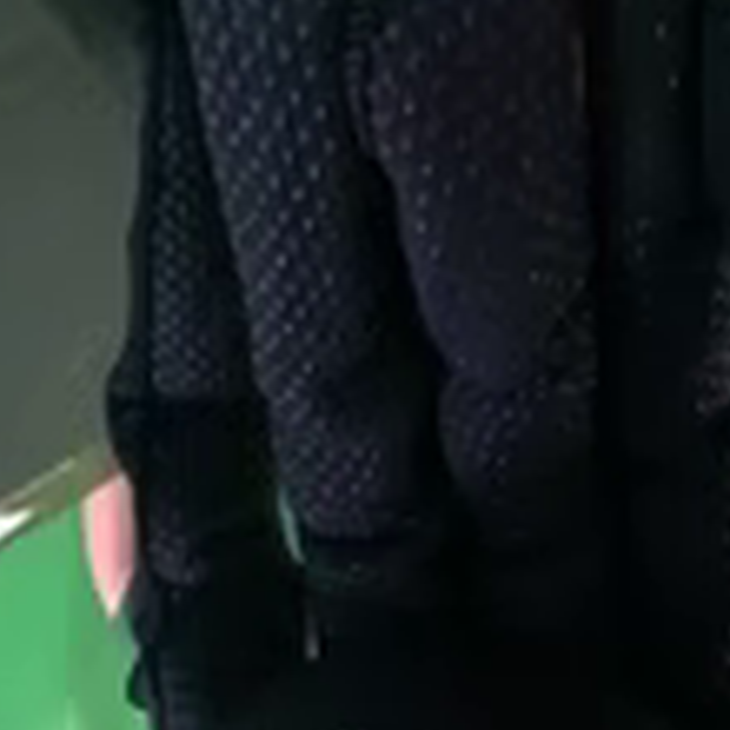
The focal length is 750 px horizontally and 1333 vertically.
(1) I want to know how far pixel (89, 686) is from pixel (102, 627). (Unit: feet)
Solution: 0.2
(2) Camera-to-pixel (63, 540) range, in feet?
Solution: 4.7
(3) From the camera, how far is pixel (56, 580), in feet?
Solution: 4.8
